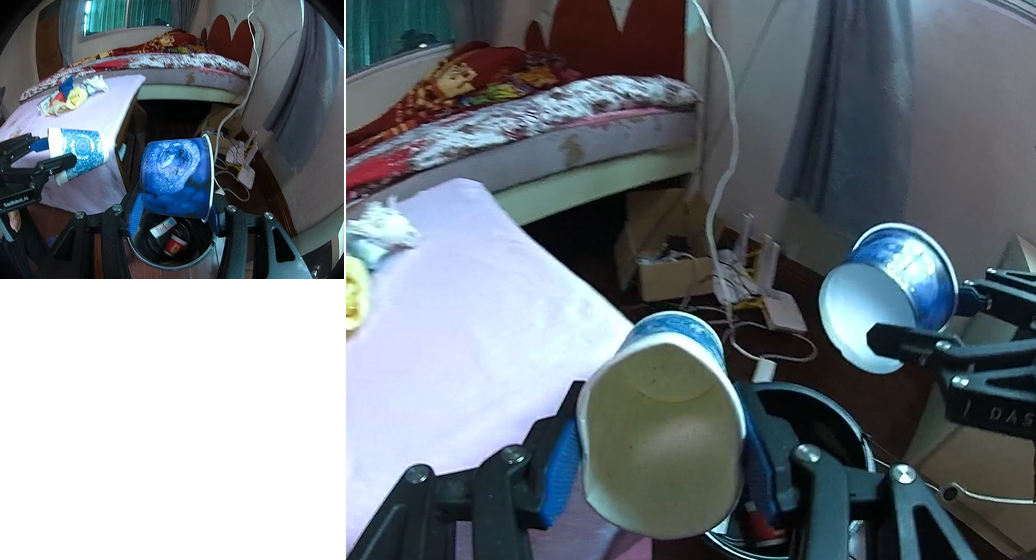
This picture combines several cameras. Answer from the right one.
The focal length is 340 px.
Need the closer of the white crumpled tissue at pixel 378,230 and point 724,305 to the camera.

white crumpled tissue at pixel 378,230

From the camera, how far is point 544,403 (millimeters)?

163

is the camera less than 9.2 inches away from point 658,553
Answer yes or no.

No.

